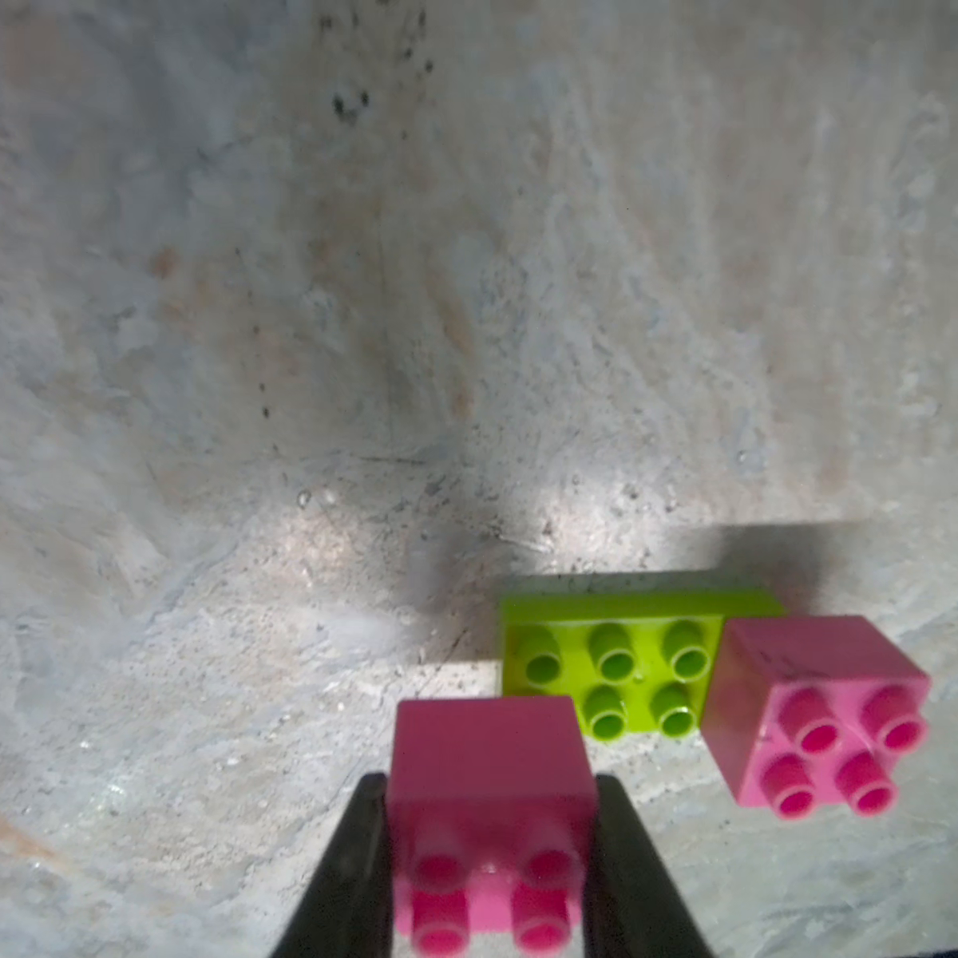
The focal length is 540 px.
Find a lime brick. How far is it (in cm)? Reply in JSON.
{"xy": [620, 653], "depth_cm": 12.1}
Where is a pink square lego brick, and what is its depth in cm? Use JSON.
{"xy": [817, 693], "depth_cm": 10.6}
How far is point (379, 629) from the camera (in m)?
0.126
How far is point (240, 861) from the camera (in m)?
0.153
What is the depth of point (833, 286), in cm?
10.4
